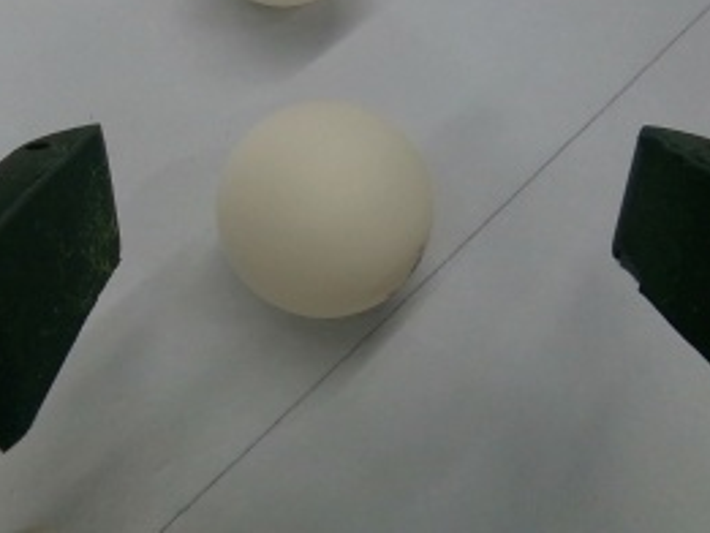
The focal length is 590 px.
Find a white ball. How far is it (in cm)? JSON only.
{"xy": [327, 197], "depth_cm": 9.7}
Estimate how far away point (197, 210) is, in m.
0.13
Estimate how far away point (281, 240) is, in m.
0.10
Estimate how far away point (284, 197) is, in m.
0.10
